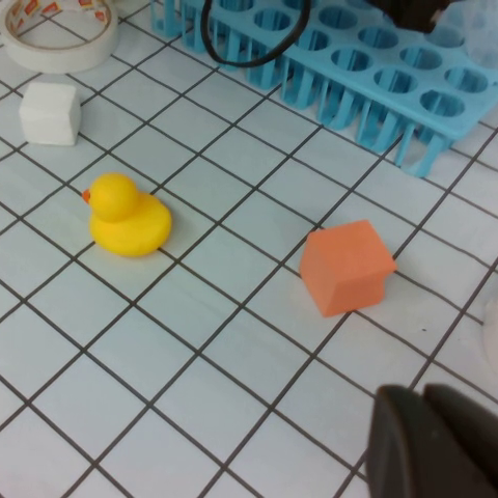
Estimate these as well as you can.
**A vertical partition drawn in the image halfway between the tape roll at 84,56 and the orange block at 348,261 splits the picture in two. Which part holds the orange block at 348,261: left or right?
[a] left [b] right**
b

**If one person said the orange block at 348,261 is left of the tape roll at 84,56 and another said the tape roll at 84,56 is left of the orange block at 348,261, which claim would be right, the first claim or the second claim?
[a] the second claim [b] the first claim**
a

